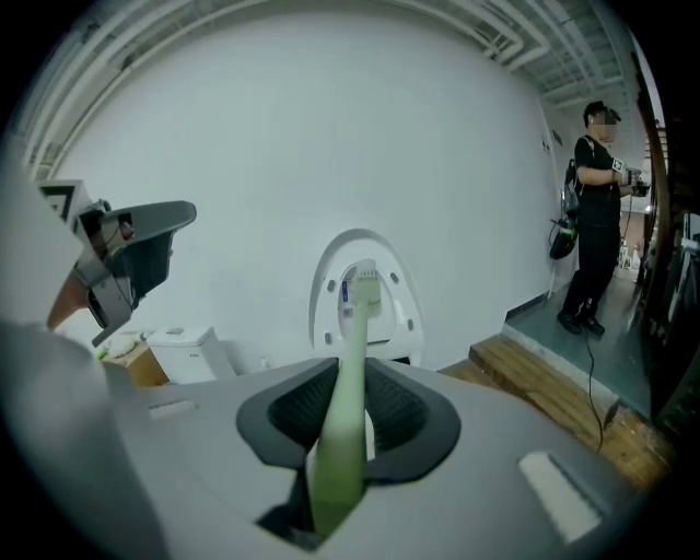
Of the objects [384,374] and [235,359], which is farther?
[235,359]

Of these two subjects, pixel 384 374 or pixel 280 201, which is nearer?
pixel 384 374

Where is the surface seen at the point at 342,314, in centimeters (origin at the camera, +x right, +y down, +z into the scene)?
(-4.0, 14.3, 61.0)

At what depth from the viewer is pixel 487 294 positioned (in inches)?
33.23

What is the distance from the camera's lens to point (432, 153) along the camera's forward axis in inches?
24.52

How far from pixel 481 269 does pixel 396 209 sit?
61.6cm

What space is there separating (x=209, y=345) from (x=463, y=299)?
122.5 cm

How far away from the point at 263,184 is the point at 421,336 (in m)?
0.835

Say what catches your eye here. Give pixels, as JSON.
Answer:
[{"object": "toilet brush", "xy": [351, 361]}]

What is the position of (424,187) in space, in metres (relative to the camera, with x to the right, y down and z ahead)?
(0.321, -0.400, 0.653)

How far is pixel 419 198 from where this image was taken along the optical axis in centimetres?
65.9

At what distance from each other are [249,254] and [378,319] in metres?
0.579

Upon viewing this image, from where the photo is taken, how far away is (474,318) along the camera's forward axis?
864 mm

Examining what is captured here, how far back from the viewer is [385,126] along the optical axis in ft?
1.848

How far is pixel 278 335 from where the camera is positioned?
26.88 inches

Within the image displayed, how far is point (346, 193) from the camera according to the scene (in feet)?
1.994

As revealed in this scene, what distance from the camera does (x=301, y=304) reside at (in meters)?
0.670

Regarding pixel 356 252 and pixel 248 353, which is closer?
pixel 356 252
